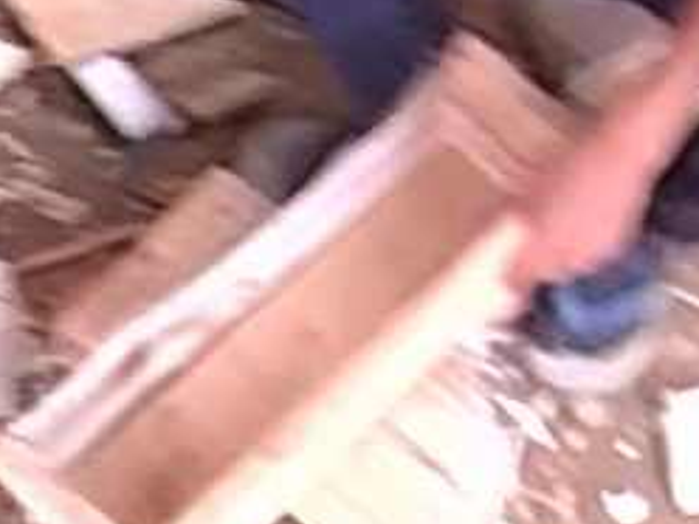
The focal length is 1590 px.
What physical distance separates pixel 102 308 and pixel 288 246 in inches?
7.14

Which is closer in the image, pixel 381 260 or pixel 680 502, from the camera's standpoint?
pixel 381 260

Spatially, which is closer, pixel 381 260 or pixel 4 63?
pixel 381 260

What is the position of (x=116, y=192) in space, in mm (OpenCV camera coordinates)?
(-235, -70, 1603)

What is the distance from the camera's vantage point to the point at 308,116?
1.65m

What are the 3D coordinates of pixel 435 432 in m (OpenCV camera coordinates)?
(0.076, 0.152, 1.424)

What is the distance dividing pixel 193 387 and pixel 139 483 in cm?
9.2

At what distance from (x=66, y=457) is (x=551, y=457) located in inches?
19.17

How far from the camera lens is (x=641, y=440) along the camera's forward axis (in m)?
1.54

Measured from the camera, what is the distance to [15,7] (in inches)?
66.78

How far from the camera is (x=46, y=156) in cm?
161.8

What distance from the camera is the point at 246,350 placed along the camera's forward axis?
1.34m

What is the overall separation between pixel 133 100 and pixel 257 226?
1.185 ft

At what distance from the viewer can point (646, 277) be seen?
1.58 m

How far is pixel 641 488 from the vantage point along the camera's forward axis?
4.995 feet

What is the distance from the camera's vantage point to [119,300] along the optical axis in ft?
4.59

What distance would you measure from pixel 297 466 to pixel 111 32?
2.169ft

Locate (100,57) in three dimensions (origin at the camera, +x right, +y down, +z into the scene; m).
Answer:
(-0.263, -0.215, 1.675)

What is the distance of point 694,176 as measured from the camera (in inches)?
51.16

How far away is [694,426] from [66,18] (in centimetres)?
77.9
